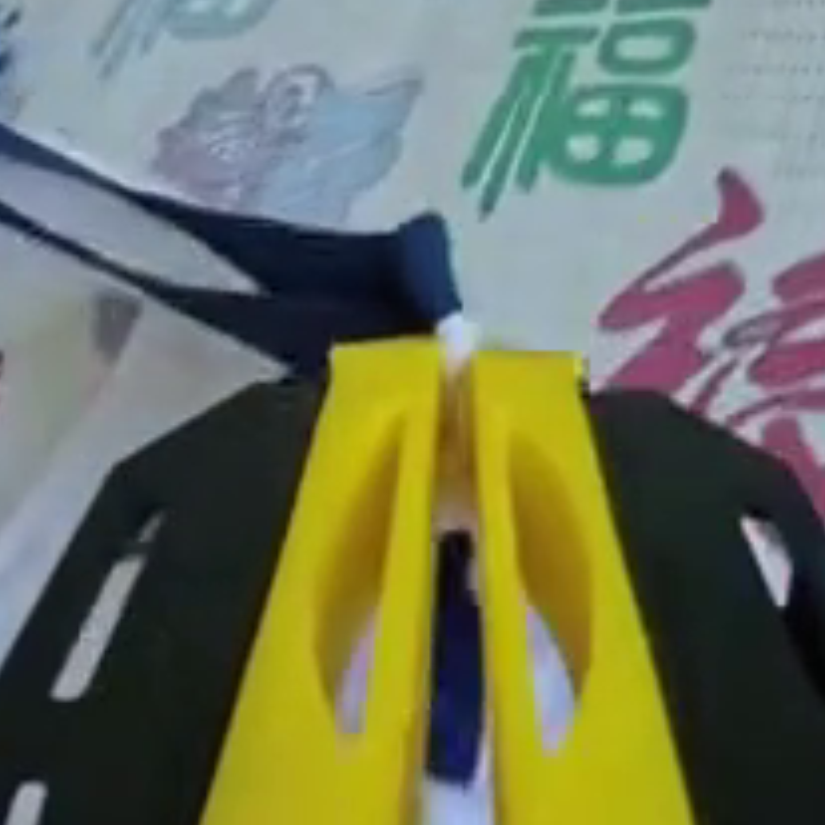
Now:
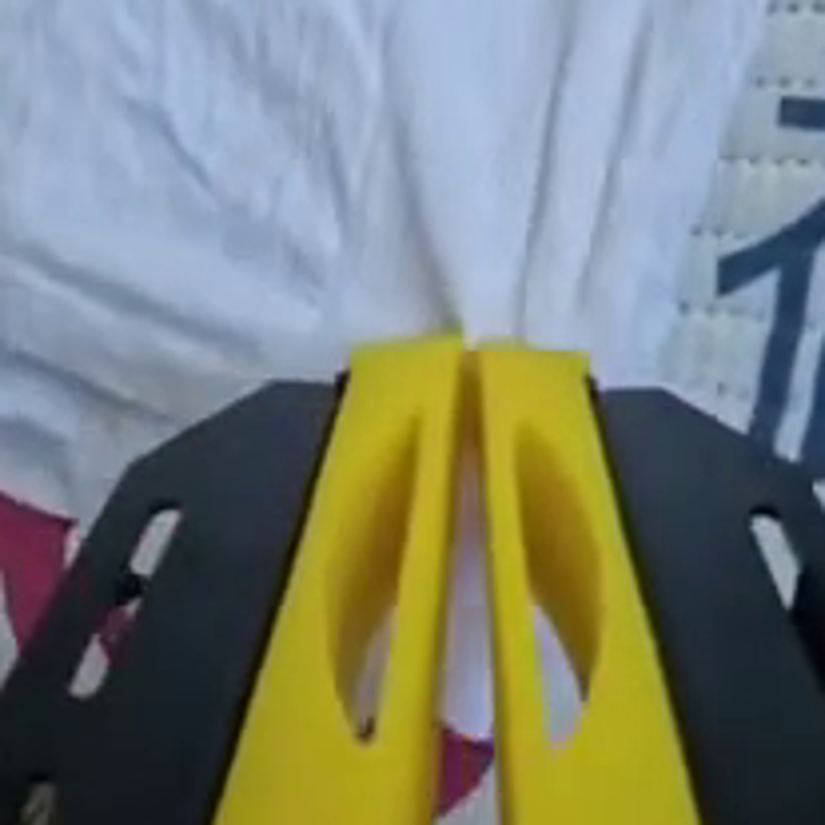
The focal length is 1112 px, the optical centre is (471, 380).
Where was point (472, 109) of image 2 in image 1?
out of view
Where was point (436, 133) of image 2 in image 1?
out of view
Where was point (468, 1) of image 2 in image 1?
out of view
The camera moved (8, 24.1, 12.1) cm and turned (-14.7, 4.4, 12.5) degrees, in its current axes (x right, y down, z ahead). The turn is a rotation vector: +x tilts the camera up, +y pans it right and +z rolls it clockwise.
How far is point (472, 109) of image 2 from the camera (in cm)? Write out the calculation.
In image 1: out of view, so can't triangulate
Depth by eye: about 22.9 cm
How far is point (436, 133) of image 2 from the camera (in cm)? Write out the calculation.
In image 1: out of view, so can't triangulate
Depth by eye: about 23.2 cm
